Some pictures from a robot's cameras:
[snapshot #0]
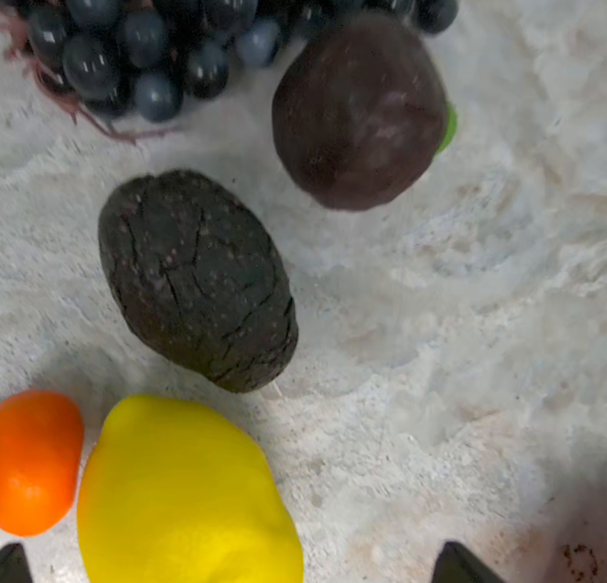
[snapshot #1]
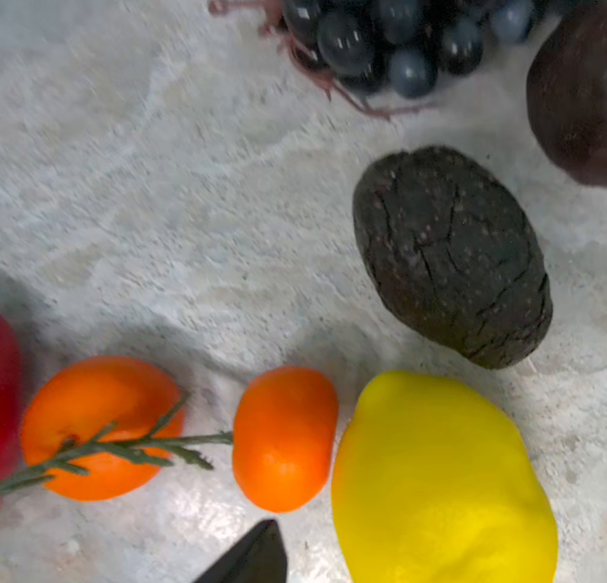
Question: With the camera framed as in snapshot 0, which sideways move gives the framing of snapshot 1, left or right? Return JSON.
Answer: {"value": "left"}

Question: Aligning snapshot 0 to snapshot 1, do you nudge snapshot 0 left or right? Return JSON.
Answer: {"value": "right"}

